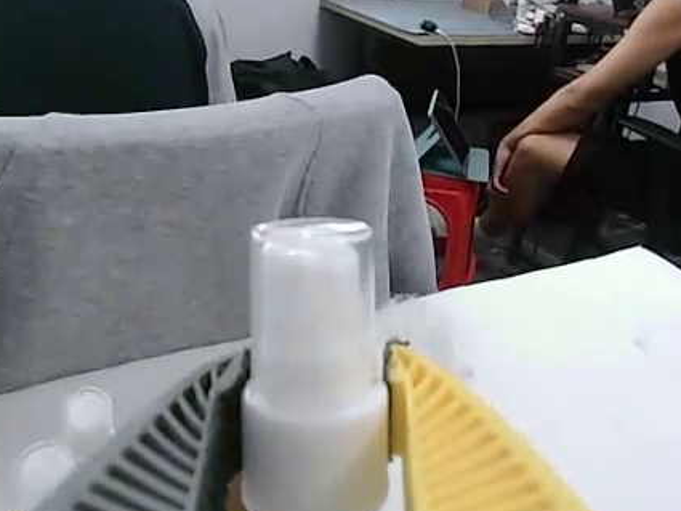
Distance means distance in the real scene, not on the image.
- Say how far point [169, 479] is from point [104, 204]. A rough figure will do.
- I get 41cm.
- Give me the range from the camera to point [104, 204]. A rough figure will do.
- Roughly 48cm.
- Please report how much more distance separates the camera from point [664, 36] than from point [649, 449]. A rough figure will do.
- 90cm, approximately.
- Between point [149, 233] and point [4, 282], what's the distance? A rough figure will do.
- Best guess: 10cm.
